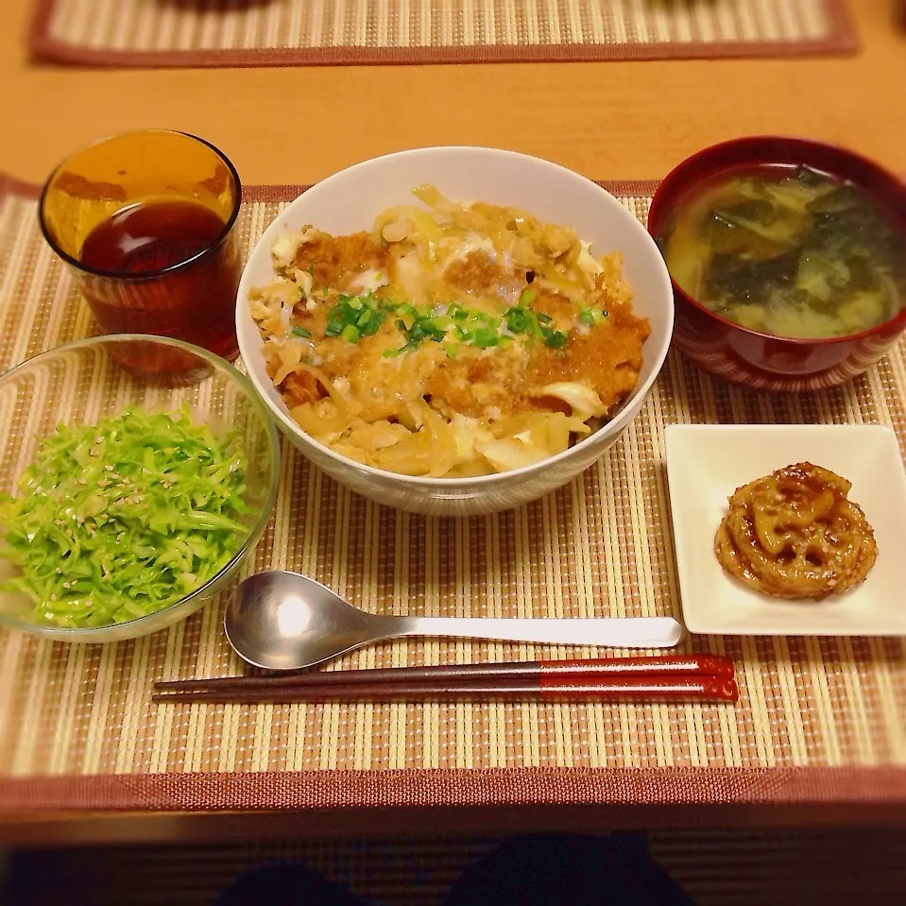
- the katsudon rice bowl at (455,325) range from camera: 48.7 centimetres.
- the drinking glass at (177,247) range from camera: 52.8 centimetres.
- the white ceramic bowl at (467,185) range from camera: 52.0 centimetres.
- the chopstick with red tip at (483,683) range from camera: 45.3 centimetres.
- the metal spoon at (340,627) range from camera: 46.4 centimetres.
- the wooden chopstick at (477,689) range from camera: 45.2 centimetres.
